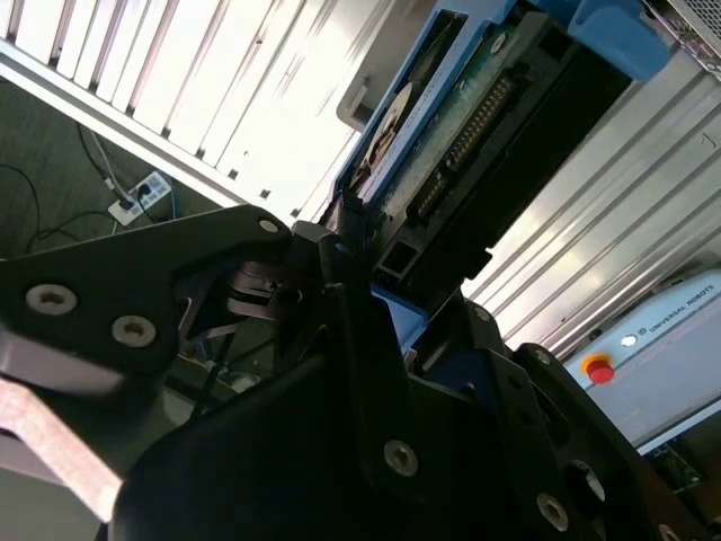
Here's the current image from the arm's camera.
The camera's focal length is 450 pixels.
the depth at the spot at (151, 298) in centimetres? Round it. Number only.
8
how far away is the spot at (495, 340) from the camera in this shot
Report lengths in centimetres. Round it. Number only.
12
Quick one: depth of the spot at (236, 250) in centimetres? Round it. Number only.
10
the camera and the spot at (585, 246) less than 100 cm apart? Answer yes or no.
Yes
Compare the spot at (176, 112) with the spot at (549, 369): which one is closer to the camera?
spot at (549, 369)
Say the depth of the spot at (83, 328). Report lengths in centimetres. Round it. Number only.
7
In the actual world, the spot at (176, 112) is how far from the spot at (151, 298) in centimetres? Round it. Number only.
44
